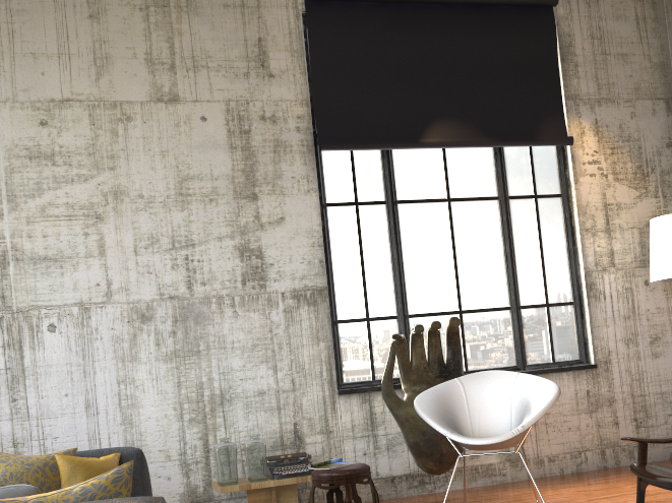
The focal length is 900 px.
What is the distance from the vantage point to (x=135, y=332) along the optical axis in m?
7.28

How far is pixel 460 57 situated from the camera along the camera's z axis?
27.6 ft

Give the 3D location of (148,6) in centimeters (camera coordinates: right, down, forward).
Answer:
(-156, -203, 773)

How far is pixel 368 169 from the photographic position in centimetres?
815

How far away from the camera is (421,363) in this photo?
7425 mm

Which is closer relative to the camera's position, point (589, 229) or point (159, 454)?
point (159, 454)

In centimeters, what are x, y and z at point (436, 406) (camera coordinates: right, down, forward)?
(74, 114, 653)

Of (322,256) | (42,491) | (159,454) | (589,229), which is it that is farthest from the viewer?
(589,229)

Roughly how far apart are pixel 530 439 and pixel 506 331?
101 cm

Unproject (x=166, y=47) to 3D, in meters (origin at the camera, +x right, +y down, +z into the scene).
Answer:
(-1.42, -1.70, 7.72)

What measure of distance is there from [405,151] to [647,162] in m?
2.47

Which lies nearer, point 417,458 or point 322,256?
point 417,458

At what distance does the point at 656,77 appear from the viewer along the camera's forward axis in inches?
354

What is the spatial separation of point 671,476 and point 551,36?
4972 millimetres

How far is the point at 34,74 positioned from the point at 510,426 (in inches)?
184

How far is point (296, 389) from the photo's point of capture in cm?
755

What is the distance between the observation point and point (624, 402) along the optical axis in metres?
8.37

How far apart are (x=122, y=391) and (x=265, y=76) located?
294cm

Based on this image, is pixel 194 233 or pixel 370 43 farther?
pixel 370 43

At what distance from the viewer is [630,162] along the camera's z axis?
878cm

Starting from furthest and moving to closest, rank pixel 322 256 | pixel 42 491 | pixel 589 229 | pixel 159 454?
1. pixel 589 229
2. pixel 322 256
3. pixel 159 454
4. pixel 42 491

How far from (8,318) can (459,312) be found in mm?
3831

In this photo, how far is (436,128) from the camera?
27.0 ft
